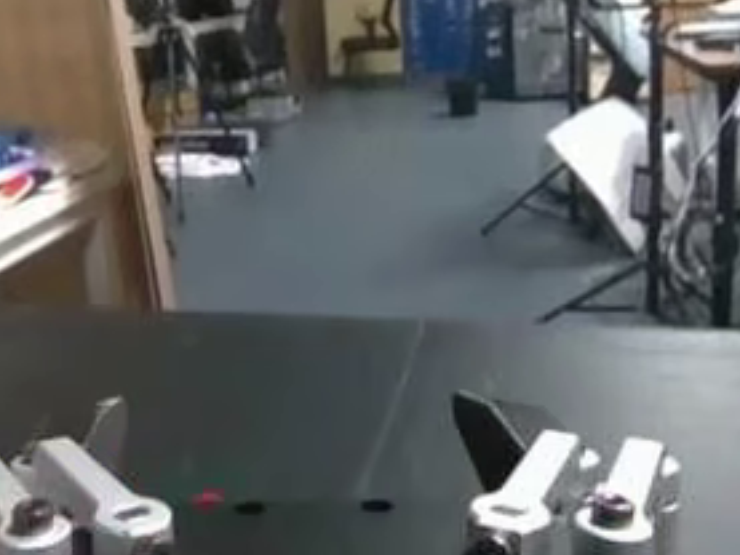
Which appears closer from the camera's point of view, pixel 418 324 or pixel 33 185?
pixel 418 324

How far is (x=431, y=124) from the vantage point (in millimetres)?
5680

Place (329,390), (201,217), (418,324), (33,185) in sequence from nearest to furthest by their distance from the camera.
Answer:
1. (329,390)
2. (418,324)
3. (33,185)
4. (201,217)

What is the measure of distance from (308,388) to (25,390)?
0.191 metres

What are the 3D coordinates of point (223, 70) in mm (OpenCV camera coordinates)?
(-1069, -1498, 6211)

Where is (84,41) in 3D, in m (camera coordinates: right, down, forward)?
(-0.508, -0.419, 1.488)

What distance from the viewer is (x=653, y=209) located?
7.410ft

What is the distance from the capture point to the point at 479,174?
438.2 centimetres

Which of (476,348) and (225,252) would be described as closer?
(476,348)

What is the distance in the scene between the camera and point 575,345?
1.955 feet

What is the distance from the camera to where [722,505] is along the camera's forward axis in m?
0.431

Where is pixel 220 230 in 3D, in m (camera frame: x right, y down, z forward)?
(-0.659, -0.205, 3.795)

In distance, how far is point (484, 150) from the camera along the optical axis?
4.816 metres

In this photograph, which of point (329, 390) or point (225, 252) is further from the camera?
point (225, 252)

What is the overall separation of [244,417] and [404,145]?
4697 millimetres

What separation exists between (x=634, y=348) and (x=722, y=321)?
179.5cm

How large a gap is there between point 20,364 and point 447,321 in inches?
12.09

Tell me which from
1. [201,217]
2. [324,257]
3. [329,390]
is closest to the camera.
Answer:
[329,390]

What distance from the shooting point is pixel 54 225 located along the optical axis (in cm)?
113.5

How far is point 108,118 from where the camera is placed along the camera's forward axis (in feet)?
5.057

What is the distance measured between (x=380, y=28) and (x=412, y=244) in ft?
13.902

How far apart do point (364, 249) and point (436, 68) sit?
4222mm

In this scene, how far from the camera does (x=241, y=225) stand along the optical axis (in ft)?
12.545
